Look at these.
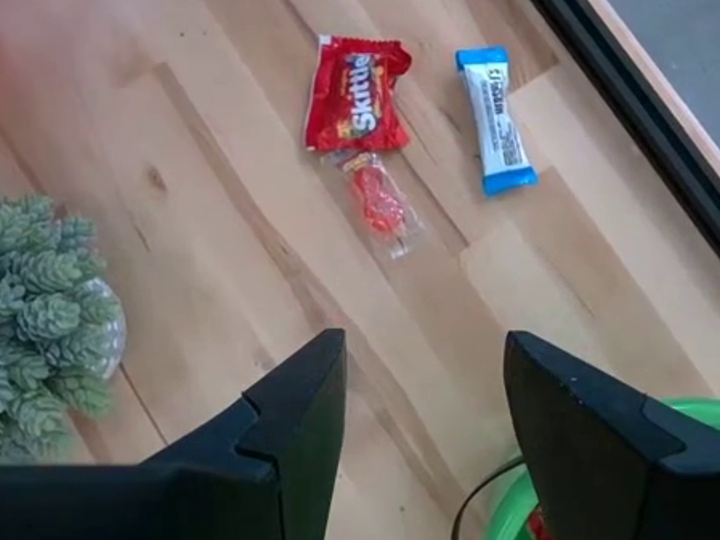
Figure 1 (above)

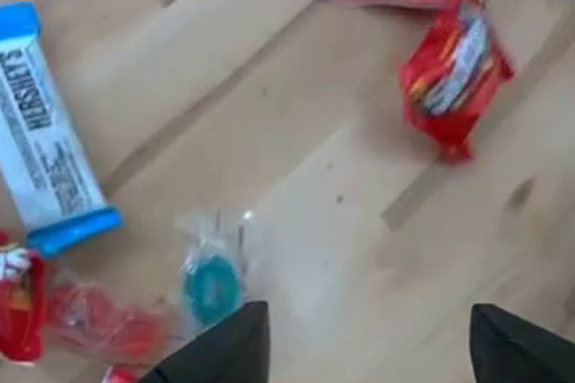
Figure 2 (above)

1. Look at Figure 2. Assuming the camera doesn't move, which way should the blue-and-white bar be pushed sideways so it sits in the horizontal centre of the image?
right
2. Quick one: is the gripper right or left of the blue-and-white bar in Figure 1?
left
